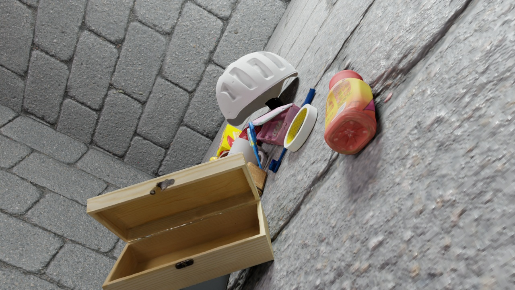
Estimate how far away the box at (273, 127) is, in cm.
87.5
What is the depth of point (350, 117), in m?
0.448
